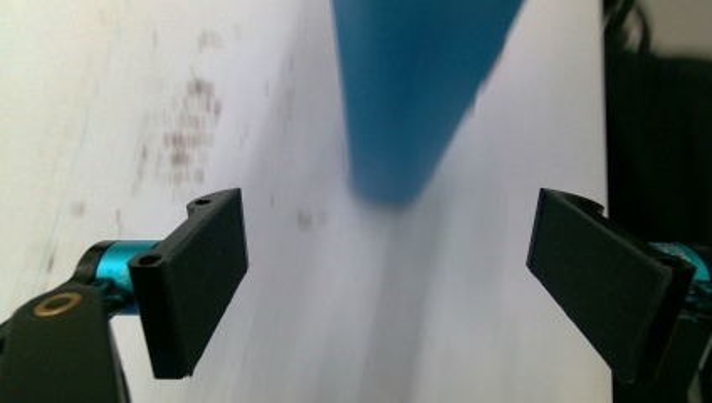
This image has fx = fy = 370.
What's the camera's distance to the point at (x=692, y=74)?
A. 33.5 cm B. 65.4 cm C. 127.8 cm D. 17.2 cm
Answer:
A
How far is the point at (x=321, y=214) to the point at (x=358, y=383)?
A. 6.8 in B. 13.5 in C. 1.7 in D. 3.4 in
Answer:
D
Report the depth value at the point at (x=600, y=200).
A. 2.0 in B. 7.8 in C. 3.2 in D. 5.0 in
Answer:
B
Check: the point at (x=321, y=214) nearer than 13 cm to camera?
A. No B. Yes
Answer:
A
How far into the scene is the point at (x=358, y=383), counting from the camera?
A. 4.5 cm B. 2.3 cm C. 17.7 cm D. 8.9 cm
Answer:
C
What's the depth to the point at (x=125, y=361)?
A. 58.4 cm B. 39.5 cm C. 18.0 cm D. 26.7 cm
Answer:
C
